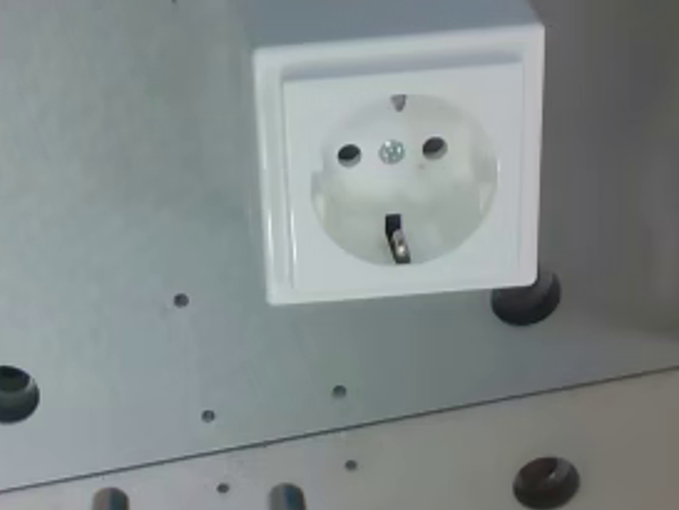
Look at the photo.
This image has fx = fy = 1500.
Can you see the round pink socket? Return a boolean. False
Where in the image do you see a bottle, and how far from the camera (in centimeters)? Not in frame
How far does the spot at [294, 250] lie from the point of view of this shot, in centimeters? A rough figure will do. Approx. 33 cm
